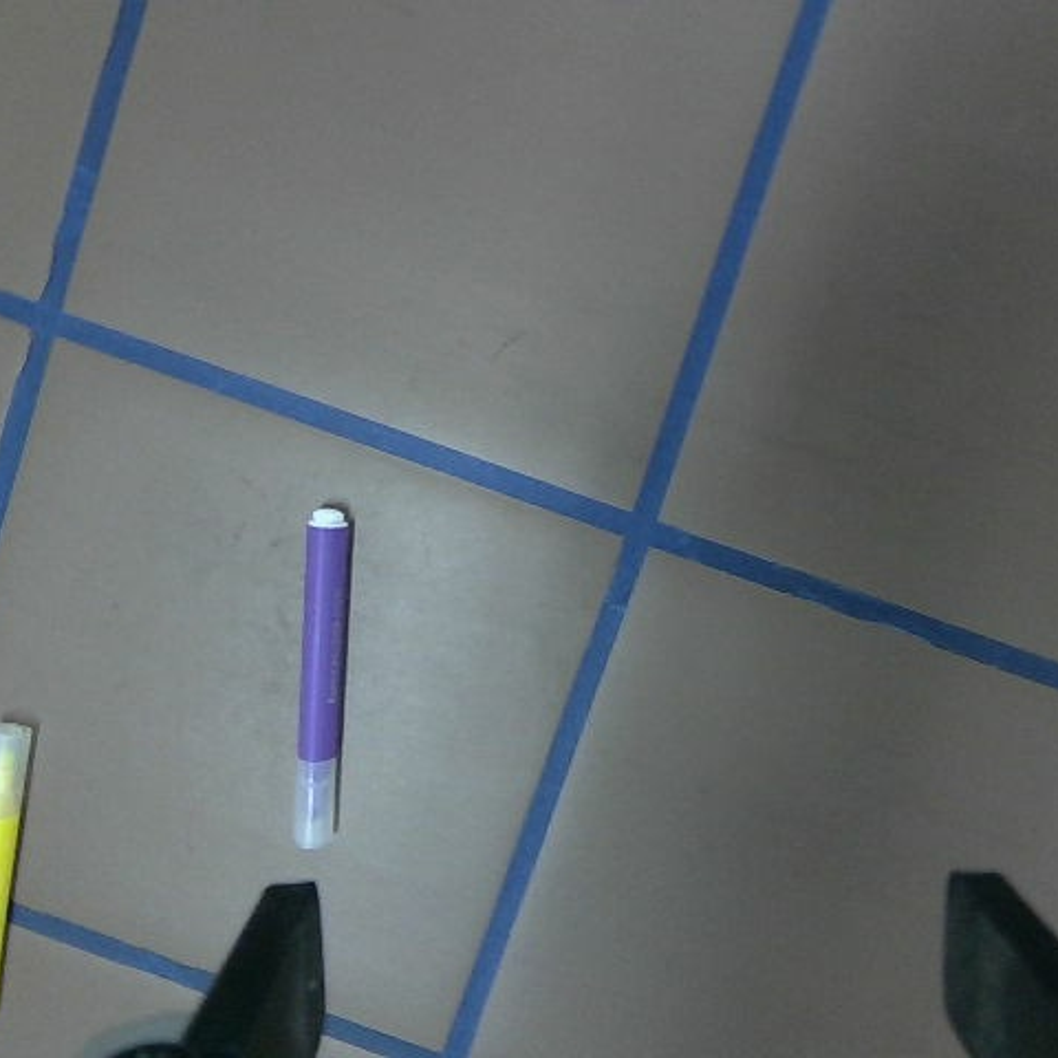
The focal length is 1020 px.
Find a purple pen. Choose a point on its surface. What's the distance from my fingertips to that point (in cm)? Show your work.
Where the fingertips would meet: pixel (627, 899), depth ≈ 16.0 cm
Purple pen: pixel (329, 530), depth ≈ 39.0 cm
Forward = object depth - fingertip depth = 39.0 - 16.0 = 23.0 cm
Right of the fingertips ≈ -9.6 cm
Down from the fingertips ≈ -5.9 cm
Total distance = sqrt(forward^2 + right^2 + down^2) = sqrt(23.0^2 + (-9.6)^2 + (-5.9)^2) = 25.6 cm
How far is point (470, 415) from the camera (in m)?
0.39
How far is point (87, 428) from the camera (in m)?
0.40
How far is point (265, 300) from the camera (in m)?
0.39
